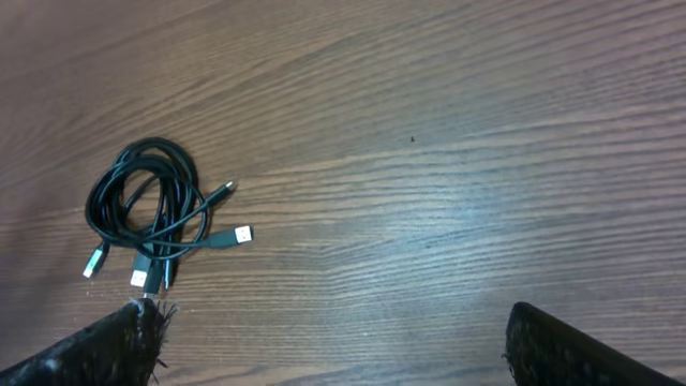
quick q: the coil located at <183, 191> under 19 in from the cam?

yes

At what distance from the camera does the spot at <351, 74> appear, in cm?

Its depth is about 31.5 cm.

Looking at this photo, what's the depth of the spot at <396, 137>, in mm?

The camera is 287 mm from the spot at <396, 137>.

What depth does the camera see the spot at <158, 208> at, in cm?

Estimated at 33.1 cm.

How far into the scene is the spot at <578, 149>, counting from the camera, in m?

Roughly 0.243 m from the viewpoint.

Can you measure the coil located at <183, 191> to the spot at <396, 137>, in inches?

That's roughly 8.2 in.

